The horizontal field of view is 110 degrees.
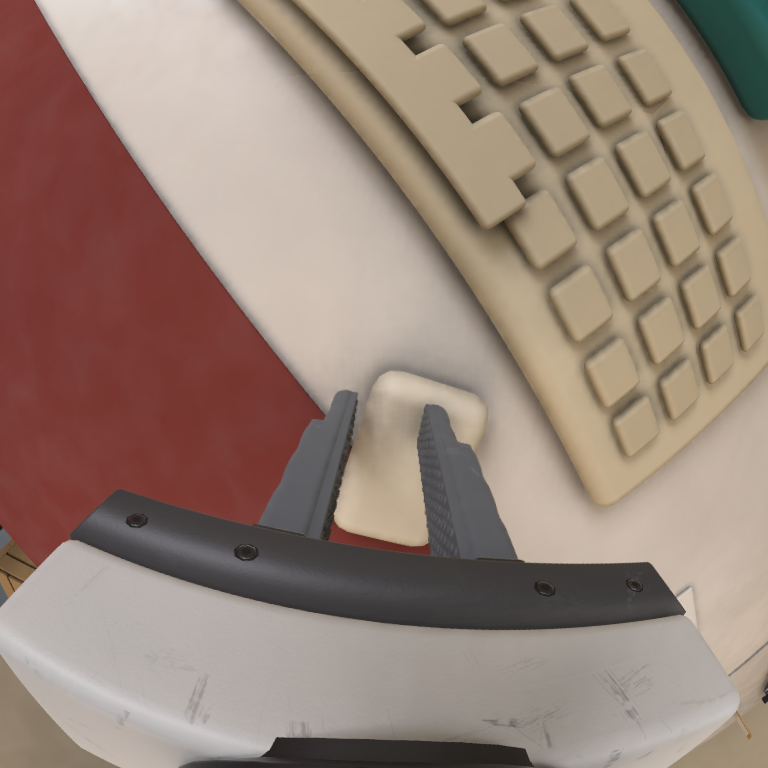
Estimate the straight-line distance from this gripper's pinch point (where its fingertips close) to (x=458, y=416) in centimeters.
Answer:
3.8

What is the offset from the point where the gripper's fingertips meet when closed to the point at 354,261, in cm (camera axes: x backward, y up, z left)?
(-0.5, 8.6, 1.8)

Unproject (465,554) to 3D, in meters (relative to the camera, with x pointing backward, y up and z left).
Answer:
(-0.093, -0.043, -0.021)

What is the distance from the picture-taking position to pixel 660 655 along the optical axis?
0.158 ft

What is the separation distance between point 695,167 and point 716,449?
235 millimetres

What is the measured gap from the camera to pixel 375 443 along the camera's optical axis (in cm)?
21.5

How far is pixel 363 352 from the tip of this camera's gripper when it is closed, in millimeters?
44

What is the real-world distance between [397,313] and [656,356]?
0.514ft

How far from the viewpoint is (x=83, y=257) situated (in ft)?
0.648

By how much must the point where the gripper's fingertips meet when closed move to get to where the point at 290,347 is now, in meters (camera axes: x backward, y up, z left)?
(-0.018, 0.039, 0.056)

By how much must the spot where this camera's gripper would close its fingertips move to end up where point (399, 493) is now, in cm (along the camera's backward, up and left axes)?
(-1.7, -4.5, -0.7)

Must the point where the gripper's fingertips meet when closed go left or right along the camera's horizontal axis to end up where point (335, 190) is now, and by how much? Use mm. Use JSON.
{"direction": "left", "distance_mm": 29}

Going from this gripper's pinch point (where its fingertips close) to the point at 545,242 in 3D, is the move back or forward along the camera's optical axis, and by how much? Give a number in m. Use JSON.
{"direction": "back", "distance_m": 0.031}

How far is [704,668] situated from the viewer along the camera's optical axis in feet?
0.140

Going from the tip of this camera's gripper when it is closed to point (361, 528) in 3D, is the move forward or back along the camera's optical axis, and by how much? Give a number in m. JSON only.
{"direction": "forward", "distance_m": 0.025}

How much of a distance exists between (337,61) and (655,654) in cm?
24.6

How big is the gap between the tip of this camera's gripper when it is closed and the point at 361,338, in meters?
0.050

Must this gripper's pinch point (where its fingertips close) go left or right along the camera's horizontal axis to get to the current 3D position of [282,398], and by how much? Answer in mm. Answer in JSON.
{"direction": "left", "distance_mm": 62}

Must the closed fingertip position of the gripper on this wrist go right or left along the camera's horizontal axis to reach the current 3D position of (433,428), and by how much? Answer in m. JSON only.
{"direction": "right", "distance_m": 0.019}

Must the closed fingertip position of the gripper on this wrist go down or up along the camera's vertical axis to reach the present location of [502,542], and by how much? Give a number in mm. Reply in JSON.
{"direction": "down", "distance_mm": 25}
